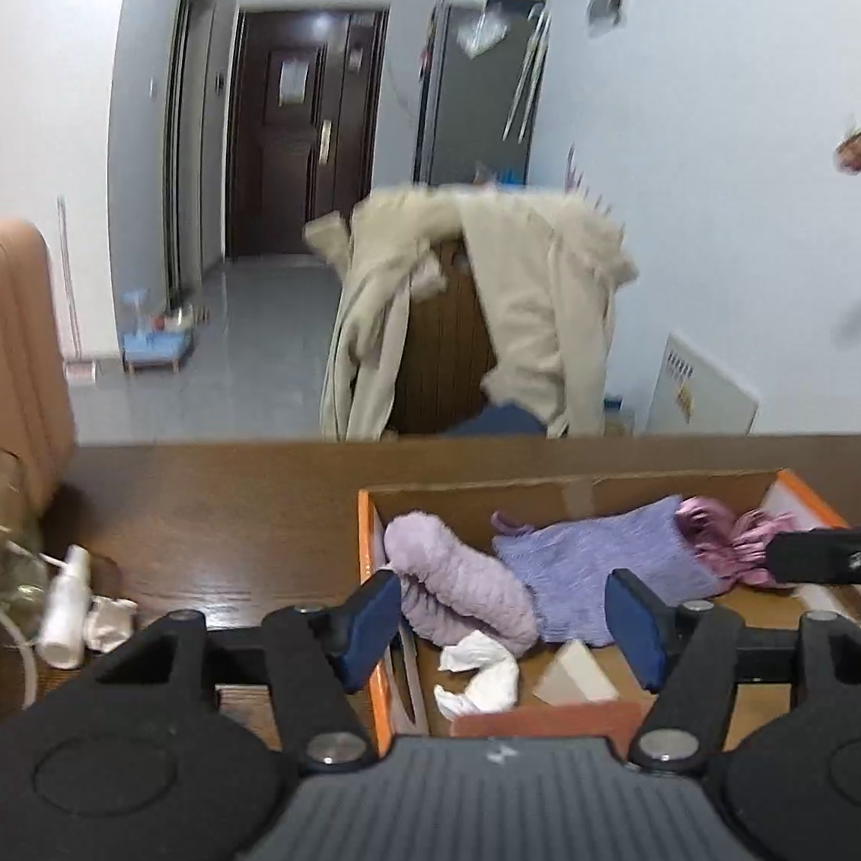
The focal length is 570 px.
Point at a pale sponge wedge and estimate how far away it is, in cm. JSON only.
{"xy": [575, 675], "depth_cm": 28.0}
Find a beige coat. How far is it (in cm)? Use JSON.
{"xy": [492, 314], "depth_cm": 100.4}
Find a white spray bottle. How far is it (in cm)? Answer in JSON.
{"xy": [65, 604], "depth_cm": 26.1}
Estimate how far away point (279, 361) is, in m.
2.486
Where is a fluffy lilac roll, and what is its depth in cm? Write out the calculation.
Location: (460, 580)
Edge pixels: (384, 545), (529, 648)
Apparent size = sqrt((529 - 384)^2 + (648 - 545)^2) = 178 px
True size ≈ 10.0 cm
Depth = focal length * true size / apparent size = 570 * 10.0 / 178 = 32.0 cm
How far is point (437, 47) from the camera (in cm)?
227.8
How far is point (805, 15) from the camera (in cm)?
82.6
